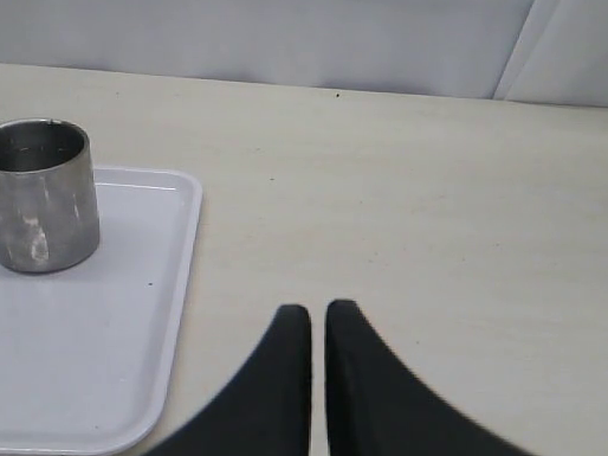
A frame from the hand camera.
camera-to-tray at (34,363) distance: 340 mm
camera-to-cup at (32,196) distance: 369 mm
camera-to-spot at (465,357) distance: 385 mm
camera-to-spot at (143,376) distance: 341 mm
camera-to-spot at (435,287) distance: 437 mm
camera-to-spot at (354,232) distance: 480 mm
